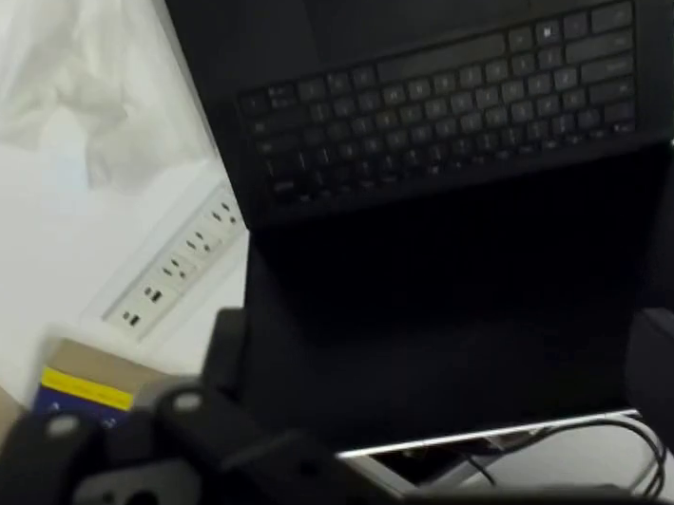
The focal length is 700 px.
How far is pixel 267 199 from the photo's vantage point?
1.836 ft

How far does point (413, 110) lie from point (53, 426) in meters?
0.449

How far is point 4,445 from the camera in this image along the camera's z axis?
10.1 cm

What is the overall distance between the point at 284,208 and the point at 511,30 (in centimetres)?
21.5

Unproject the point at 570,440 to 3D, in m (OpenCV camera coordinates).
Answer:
(0.236, 0.191, 0.717)

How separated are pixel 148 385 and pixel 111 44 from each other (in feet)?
1.032

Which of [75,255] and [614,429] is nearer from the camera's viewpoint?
[75,255]

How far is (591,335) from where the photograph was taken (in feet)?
1.317

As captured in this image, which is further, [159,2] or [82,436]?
[159,2]

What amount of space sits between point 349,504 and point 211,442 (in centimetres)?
2.7

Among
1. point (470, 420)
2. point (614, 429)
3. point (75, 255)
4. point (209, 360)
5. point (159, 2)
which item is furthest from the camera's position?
point (614, 429)

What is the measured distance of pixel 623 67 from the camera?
50.5 cm

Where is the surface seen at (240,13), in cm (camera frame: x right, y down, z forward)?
(-6.8, -16.8, 48.7)

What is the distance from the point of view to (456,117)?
20.71 inches

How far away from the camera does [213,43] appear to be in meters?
0.497

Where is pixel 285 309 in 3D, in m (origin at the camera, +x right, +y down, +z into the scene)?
(-0.036, 0.040, 0.485)

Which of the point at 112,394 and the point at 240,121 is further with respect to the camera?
the point at 112,394

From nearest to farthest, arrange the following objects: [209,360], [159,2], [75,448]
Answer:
[75,448]
[209,360]
[159,2]

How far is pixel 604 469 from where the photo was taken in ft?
2.421

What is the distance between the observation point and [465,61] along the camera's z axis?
0.503 m

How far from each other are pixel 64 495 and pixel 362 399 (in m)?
0.322

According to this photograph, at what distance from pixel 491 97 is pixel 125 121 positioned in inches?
10.71

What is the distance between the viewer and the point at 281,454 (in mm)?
94
